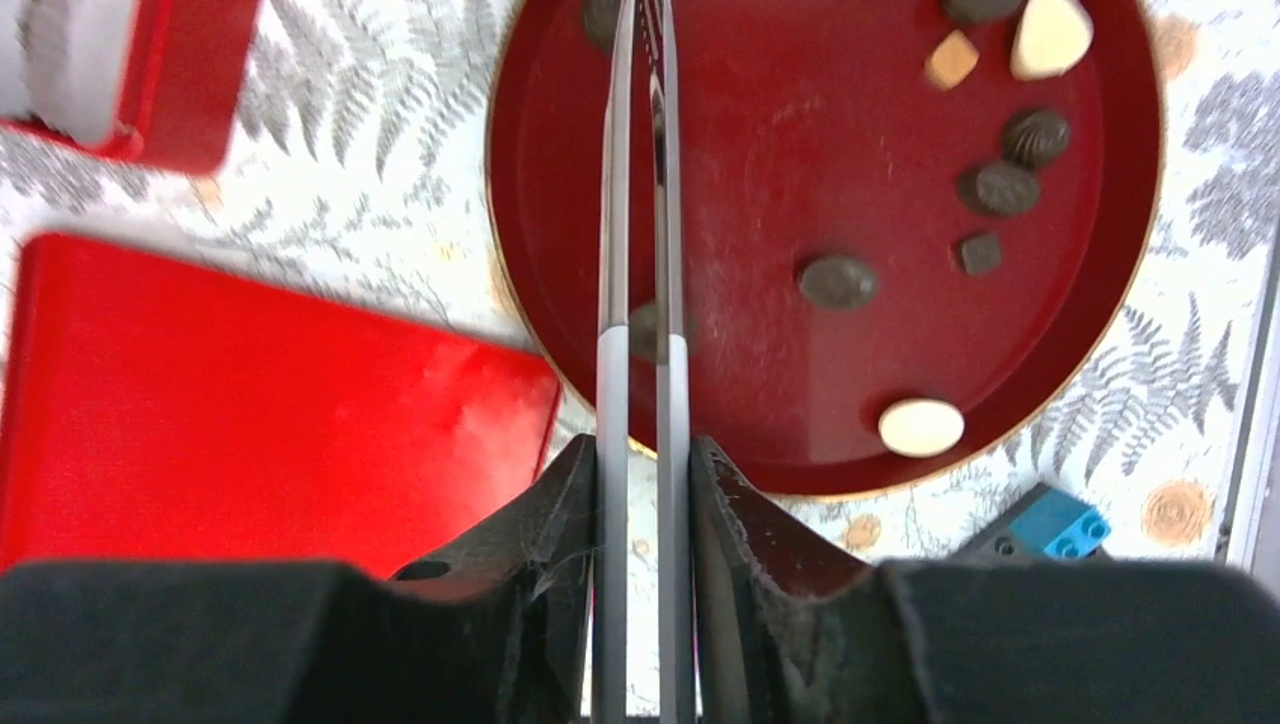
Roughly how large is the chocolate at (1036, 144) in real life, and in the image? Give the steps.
Actual size: about 2.7 cm
Edges: (1036, 110), (1036, 171)
Size in the image = 171 - 110 = 61 px
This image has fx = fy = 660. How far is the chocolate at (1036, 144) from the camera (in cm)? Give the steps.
Depth = focal length * actual size / size in the image = 660 * 2.7 / 61 = 29.2 cm
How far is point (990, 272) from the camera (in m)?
0.32
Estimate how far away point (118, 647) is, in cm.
3.1
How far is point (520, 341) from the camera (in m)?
0.32
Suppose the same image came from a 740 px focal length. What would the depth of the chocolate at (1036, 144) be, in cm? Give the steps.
Depth = focal length * actual size / size in the image = 740 * 2.7 / 61 = 32.8 cm
